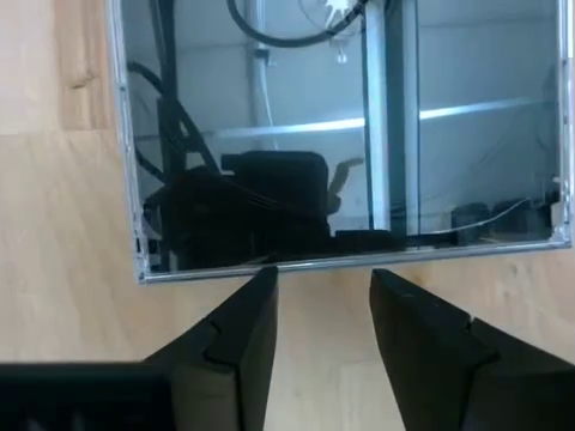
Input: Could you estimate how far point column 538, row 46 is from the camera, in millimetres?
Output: It's about 112 millimetres away.
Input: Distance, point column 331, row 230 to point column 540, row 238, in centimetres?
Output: Straight line: 6.5 centimetres.
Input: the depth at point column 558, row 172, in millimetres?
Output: It's about 115 millimetres away.
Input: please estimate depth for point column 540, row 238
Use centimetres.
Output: Depth: 11.7 centimetres.
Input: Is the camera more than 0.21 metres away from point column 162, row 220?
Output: no
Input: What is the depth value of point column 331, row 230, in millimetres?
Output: Looks like 113 millimetres.
